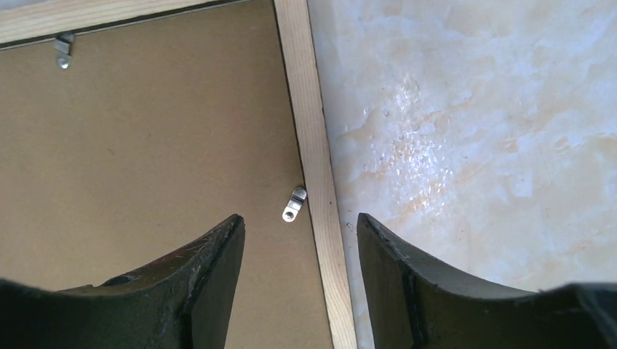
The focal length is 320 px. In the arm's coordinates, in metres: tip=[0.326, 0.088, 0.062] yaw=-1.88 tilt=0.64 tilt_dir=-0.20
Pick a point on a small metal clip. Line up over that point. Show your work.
Small metal clip: pixel (62, 43)
Spot straight below the gripper: (305, 201)
Gap right in the picture ≈ -0.131 m
Gap up in the picture ≈ 0.084 m
Picture right, in the arm's axes = (cos(yaw), sin(yaw)) = (cos(-1.88), sin(-1.88)) = (-0.304, -0.953)
Picture up, in the arm's axes = (-sin(yaw), cos(yaw)) = (0.953, -0.304)
Move = gap right × picture right + gap up × picture up = -0.131 × (-0.304, -0.953) + 0.084 × (0.953, -0.304) = (0.120, 0.099) m
Goal = tip + move = (0.326, 0.088) + (0.120, 0.099) = (0.446, 0.187) m
Distance to move = √(0.120² + 0.099²) = 0.156 m
Lined up already (within 0.02 m)? 0.156 ≥ 0.02, so no
